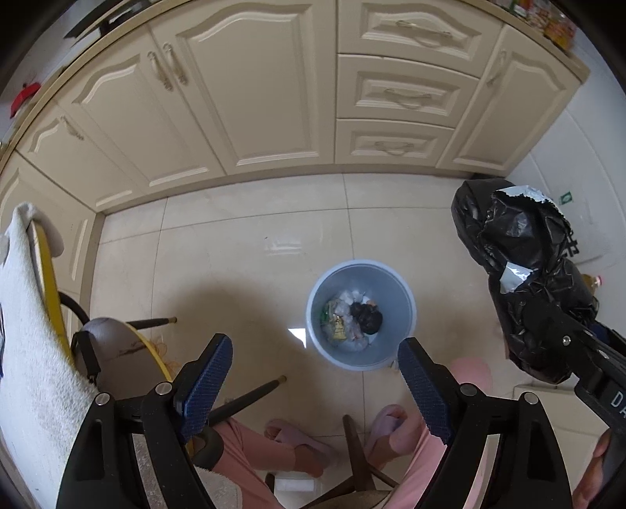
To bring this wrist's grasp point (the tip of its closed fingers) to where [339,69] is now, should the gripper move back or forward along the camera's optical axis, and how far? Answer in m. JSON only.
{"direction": "forward", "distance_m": 0.280}

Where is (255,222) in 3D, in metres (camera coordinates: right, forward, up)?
(-0.204, 0.830, 0.182)

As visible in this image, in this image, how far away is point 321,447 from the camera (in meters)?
0.622

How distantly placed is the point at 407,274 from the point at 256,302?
50.2 cm

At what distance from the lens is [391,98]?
1.594 ft

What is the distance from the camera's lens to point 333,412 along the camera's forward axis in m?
0.659

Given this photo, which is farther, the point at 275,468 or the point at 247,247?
the point at 247,247

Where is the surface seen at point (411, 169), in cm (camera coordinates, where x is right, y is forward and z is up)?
(37.8, 81.9, 40.1)

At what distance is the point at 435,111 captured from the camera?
50.5cm

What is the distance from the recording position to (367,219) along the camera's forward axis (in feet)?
2.668

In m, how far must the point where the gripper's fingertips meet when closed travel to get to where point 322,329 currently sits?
0.555

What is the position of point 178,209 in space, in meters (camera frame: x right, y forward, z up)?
(-0.553, 0.865, 0.265)

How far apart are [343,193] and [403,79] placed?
0.473 m

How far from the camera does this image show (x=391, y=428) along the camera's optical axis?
579 millimetres

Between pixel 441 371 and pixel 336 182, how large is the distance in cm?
86.2

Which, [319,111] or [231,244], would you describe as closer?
[319,111]

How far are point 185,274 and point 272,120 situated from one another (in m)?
0.597

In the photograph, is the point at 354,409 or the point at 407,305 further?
the point at 354,409

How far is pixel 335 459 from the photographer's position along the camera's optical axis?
61.3cm

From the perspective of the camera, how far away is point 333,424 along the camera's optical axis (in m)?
0.649

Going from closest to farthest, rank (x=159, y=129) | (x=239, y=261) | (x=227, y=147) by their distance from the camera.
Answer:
(x=159, y=129)
(x=227, y=147)
(x=239, y=261)

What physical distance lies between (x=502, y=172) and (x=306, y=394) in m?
1.138

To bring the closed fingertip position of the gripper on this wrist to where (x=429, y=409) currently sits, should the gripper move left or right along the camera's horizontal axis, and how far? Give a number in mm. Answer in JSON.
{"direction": "right", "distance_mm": 45}

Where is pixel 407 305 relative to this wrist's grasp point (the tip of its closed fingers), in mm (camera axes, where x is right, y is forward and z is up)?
(203, 363, -32)

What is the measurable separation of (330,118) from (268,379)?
79.0 centimetres

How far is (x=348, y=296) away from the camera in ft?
2.234

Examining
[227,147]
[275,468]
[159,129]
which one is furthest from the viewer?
[227,147]
